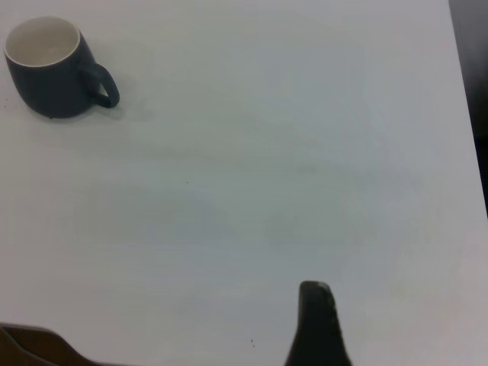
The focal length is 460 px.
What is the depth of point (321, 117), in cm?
58.2
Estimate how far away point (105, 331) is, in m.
0.447
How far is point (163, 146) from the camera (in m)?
0.552
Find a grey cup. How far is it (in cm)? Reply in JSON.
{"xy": [49, 72], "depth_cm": 49.2}
